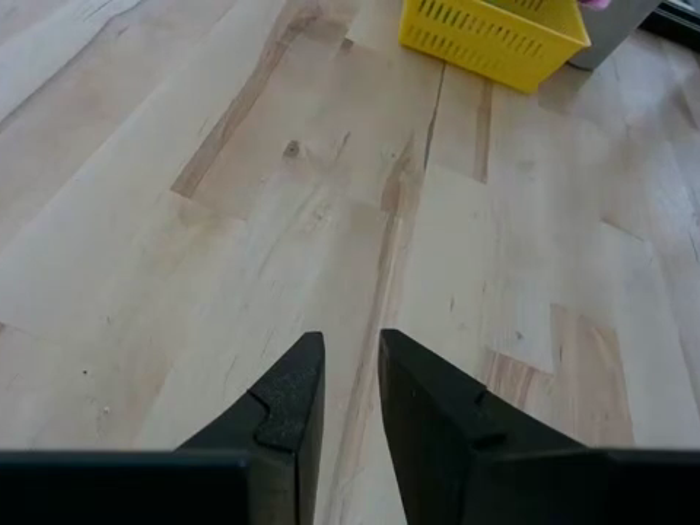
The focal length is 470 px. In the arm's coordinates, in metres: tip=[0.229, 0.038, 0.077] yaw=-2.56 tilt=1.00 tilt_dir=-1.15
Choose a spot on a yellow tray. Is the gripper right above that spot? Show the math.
Yellow tray: pixel (511, 38)
Where the gripper would land: (276, 453)
Error right in the picture ≈ 0.167 m
Error up in the picture ≈ 0.316 m
Picture right, in the arm's axes = (cos(yaw), sin(yaw)) = (cos(-2.56), sin(-2.56)) = (-0.836, -0.549)
Picture up, in the arm's axes = (-sin(yaw), cos(yaw)) = (0.549, -0.836)
Move = error right × picture right + error up × picture up = 0.167 × (-0.836, -0.549) + 0.316 × (0.549, -0.836) = (0.034, -0.356) m
New position = tip + move = (0.229, 0.038) + (0.034, -0.356) = (0.263, -0.318) m
Distance to move = √(0.034² + (-0.356)²) = 0.358 m
Lined up (within 0.02 m)? 0.358 ≥ 0.02, so no
